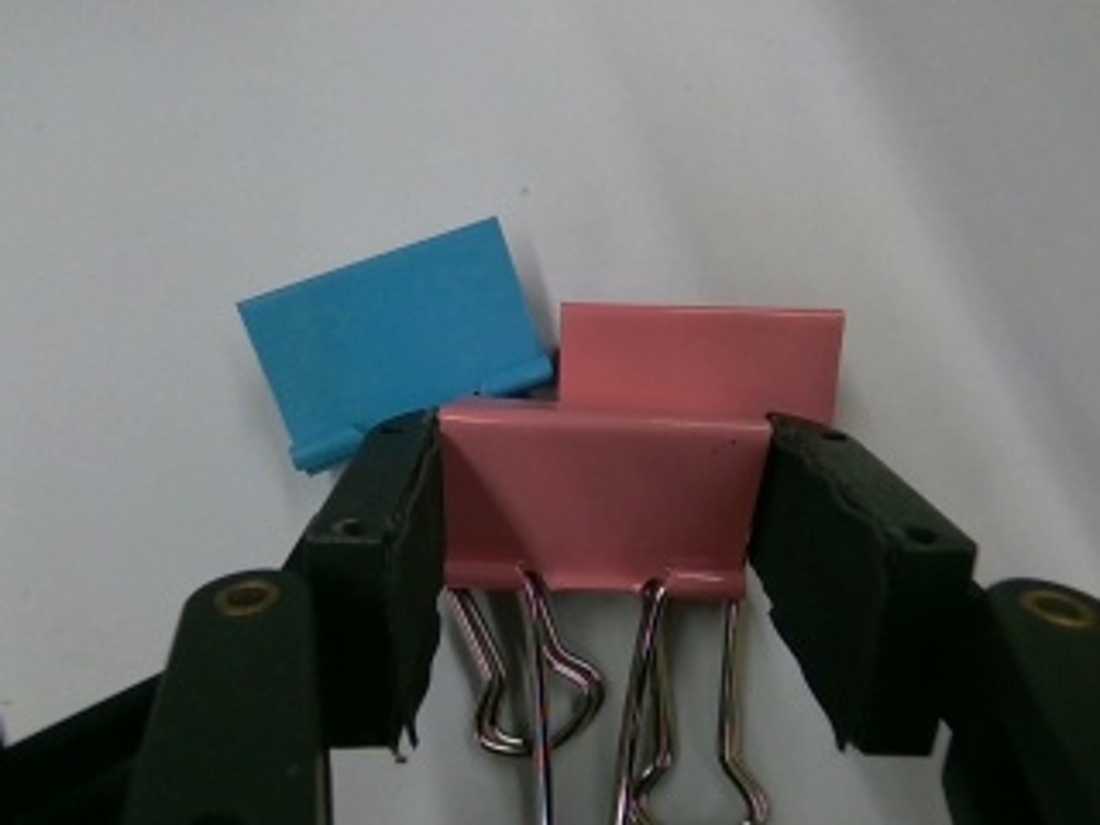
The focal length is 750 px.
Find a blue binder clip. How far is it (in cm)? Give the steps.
Location: (400, 335)
Opposite edges: (271, 389), (520, 300)
Apparent size = √((520 - 271)² + (389 - 300)²) = 264 px
Real size ≈ 3.9 cm
Depth = focal length · real size / apparent size = 750 · 3.9 / 264 = 11.1 cm
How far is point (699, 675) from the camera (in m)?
0.110
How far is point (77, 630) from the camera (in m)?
0.113
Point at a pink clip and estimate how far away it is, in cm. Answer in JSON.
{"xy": [596, 500], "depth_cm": 8.4}
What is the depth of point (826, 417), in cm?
9.3
